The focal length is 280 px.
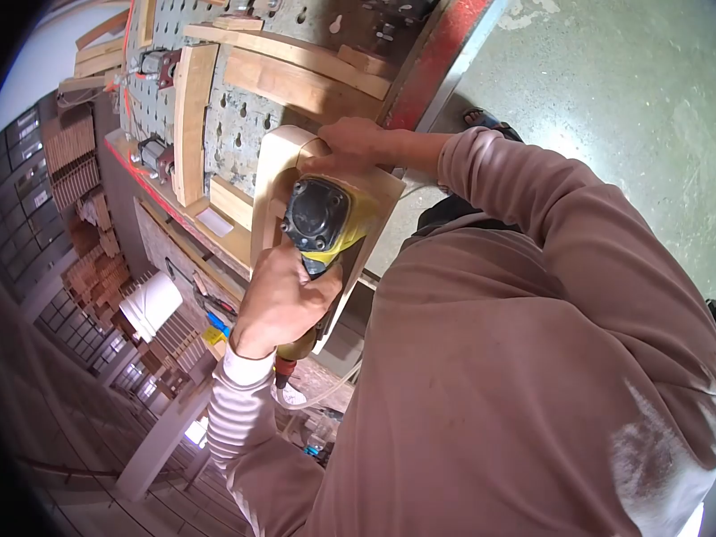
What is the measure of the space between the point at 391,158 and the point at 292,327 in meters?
0.208

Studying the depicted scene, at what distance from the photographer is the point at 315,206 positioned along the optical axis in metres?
0.211

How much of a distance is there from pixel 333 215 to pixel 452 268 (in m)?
0.145

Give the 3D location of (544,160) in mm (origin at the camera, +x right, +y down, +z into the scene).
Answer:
(165, -97, 190)

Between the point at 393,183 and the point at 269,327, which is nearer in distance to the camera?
the point at 269,327

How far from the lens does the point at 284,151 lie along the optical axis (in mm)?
374

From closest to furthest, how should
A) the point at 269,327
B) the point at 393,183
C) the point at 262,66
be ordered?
1. the point at 269,327
2. the point at 393,183
3. the point at 262,66

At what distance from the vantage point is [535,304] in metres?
0.161

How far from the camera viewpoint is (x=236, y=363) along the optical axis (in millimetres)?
229

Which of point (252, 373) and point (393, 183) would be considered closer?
point (252, 373)

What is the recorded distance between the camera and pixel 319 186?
0.207 m

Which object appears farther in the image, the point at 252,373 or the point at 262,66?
the point at 262,66

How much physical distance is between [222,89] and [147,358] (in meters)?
13.210

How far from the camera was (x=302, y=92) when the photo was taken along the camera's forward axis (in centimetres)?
45.1

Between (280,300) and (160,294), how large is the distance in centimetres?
157.2

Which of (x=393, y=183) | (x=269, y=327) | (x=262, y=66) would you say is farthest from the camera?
(x=262, y=66)

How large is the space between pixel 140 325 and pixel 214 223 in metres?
0.993

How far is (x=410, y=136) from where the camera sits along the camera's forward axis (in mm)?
288

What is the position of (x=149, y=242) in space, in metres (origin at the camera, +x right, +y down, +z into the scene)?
(-1.210, -0.140, 1.241)

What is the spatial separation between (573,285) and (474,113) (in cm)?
99.7

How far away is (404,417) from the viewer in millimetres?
191

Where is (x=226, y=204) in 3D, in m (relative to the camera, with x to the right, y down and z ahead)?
(-0.409, -0.193, 0.765)

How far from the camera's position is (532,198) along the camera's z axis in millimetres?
204
